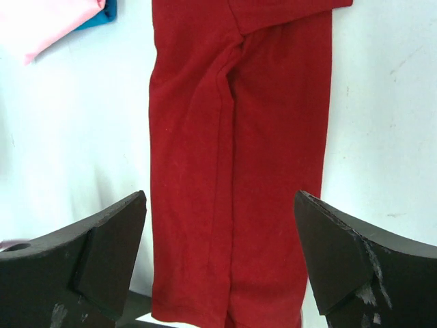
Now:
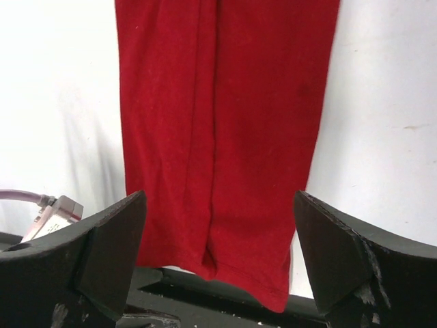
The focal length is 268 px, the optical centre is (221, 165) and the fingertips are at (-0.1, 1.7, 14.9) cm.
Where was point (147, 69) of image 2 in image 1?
[174, 162]
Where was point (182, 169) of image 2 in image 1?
[205, 244]
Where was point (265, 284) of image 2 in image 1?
out of view
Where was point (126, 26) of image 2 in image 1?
[157, 128]
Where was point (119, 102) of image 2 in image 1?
[149, 187]
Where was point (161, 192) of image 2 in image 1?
[186, 262]
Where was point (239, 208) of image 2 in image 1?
[255, 277]
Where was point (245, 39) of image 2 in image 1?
[256, 146]
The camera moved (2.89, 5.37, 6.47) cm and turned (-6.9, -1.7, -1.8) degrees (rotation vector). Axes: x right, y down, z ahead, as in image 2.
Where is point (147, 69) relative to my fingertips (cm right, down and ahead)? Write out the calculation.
Match in image 1: (174, 162)
Lens distortion: small
Corrected for the turn = (174, 162) rotated by (6.9, 1.7, 1.8) degrees = (182, 128)
Shift in y = 128 - 69 = 59 px
Pixels from centre = 128 - 165 = -37 px
Depth = (focal length × move down - pixels from centre × move ahead) / shift = (268 × 5.37 - (-37) × 6.47) / 59 = (1439.16 - (-239.39)) / 59 = 1678.55 / 59 = 28.4 cm
Right of the camera = (x - centre x) × depth / focal length = (147 - 221) × 28.4 / 268 = -7.8 cm
Down from the camera = (y - centre y) × depth / focal length = (69 - 165) × 28.4 / 268 = -10.2 cm
From the fingertips = (right, down, depth) - fingertips = (-7.8, -10.2, 28.4) - (-0.1, 1.7, 14.9) = (-7.7, -11.9, 13.5) cm
Is that point where the fingertips would close? no
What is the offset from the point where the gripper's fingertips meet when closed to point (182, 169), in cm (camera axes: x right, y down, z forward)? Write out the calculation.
Match in image 1: (205, 244)
Lens distortion: small
Corrected for the turn = (205, 244) rotated by (6.9, 1.7, 1.8) degrees = (211, 209)
Shift in y = 209 - 169 = 40 px
Pixels from centre = 209 - 165 = 44 px
Depth = (focal length × move down - pixels from centre × move ahead) / shift = (268 × 5.37 - 44 × 6.47) / 40 = (1439.16 - 284.68) / 40 = 1154.48 / 40 = 28.9 cm
Right of the camera = (x - centre x) × depth / focal length = (182 - 221) × 28.9 / 268 = -4.2 cm
Down from the camera = (y - centre y) × depth / focal length = (169 - 165) × 28.9 / 268 = 0.4 cm
From the fingertips = (right, down, depth) - fingertips = (-4.2, 0.4, 28.9) - (-0.1, 1.7, 14.9) = (-4.1, -1.3, 14.0) cm
Is that point where the fingertips would close? no
